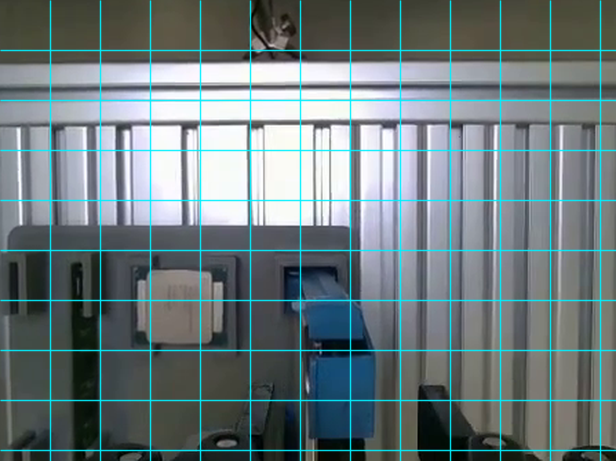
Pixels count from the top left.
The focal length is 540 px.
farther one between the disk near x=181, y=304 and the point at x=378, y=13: point at x=378, y=13
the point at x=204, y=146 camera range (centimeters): 32.2
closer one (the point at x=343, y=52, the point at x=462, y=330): point at x=462, y=330
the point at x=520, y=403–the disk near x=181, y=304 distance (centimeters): 21.1
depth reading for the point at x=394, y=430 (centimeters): 32.8
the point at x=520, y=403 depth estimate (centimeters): 32.7
